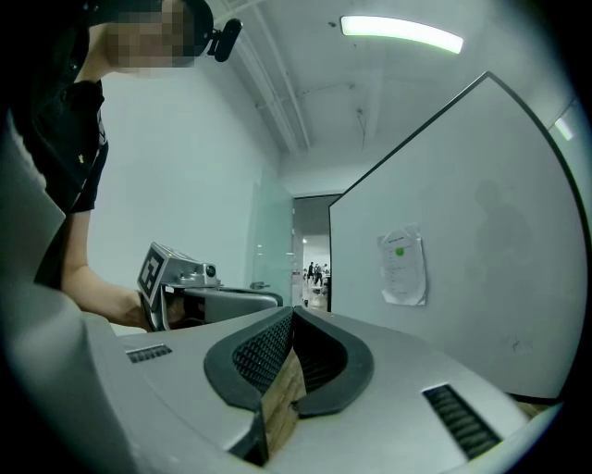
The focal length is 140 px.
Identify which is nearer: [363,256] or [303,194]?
[363,256]

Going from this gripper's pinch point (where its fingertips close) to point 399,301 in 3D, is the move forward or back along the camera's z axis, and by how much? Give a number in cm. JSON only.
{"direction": "forward", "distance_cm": 33.2}

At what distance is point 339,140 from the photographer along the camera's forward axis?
252.0 centimetres

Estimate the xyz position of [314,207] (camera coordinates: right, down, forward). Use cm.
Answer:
(38.1, -60.1, 300.8)

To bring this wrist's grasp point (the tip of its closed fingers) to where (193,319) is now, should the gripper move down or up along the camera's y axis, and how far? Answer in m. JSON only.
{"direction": "down", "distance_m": 0.034}

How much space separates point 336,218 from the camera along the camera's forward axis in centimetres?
101.1

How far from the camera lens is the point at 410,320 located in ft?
1.216

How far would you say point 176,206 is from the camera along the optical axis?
0.799m

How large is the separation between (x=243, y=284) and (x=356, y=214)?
125.5cm

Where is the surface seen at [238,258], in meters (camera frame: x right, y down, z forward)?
(-0.595, 0.239, 1.352)

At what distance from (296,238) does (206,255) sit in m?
1.579

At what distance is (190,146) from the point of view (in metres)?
0.872

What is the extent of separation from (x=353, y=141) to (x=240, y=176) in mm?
2399

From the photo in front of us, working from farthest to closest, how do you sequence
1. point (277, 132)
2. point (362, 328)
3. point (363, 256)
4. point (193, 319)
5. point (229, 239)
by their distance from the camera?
point (277, 132) → point (229, 239) → point (363, 256) → point (193, 319) → point (362, 328)

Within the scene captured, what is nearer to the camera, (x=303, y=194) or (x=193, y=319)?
(x=193, y=319)

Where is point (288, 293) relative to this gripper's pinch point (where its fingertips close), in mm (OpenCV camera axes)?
(-116, 796, 1824)

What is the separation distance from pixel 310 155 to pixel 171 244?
9.017 ft

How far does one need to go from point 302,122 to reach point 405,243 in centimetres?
262.3

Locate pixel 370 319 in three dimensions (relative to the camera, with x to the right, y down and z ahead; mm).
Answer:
(349, 400, 557)

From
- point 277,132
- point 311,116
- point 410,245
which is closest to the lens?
point 410,245

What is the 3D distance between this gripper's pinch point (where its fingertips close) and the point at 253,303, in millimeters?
31

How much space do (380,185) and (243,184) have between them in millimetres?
1454

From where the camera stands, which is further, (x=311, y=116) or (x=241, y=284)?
(x=311, y=116)

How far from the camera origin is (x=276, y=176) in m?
2.468

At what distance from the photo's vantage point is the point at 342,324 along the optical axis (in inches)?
2.87

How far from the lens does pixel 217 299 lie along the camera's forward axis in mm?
109

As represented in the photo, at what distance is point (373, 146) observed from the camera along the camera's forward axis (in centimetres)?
228.8
